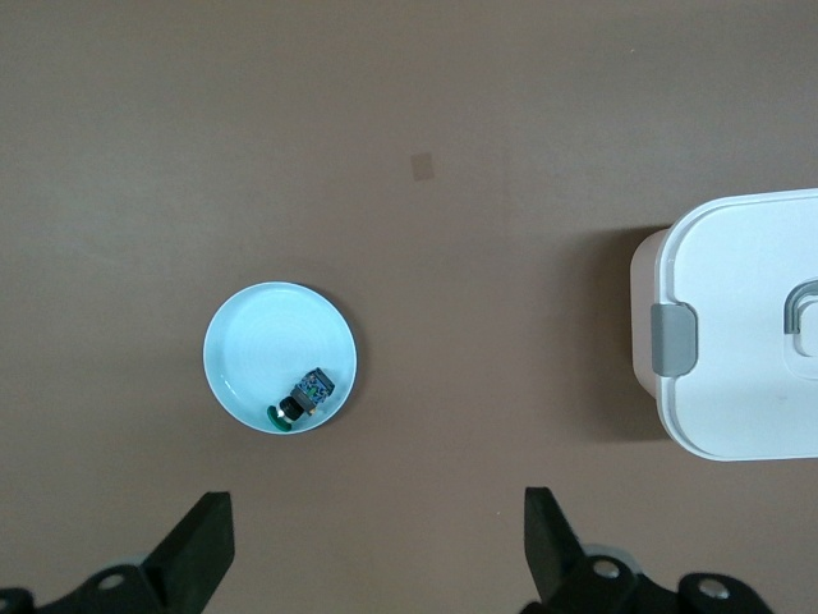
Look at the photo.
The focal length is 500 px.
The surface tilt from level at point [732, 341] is 1°.
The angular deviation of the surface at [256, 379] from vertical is 89°.
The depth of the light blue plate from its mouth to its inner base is 1.5 centimeters.
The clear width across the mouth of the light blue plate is 17.4 centimeters.
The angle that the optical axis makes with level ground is 83°.
